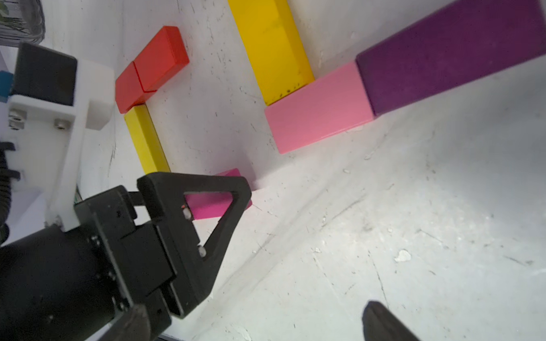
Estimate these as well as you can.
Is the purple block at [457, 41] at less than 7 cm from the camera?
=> no
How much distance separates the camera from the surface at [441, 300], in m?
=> ~0.155 m
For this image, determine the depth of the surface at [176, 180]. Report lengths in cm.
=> ~13.8 cm
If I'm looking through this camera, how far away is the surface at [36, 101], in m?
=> ~0.124 m
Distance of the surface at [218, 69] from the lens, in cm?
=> ~20.1 cm
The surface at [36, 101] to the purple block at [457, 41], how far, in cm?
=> ~18.7 cm
